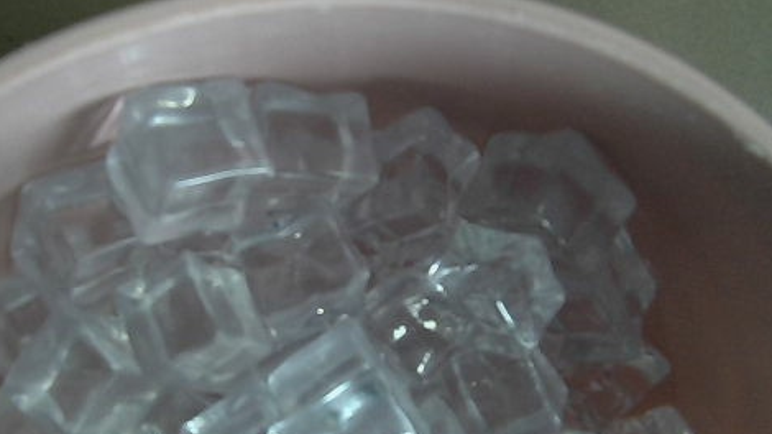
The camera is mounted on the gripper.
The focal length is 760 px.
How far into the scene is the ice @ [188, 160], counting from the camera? About 132 mm
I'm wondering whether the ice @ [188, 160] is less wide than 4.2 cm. Yes
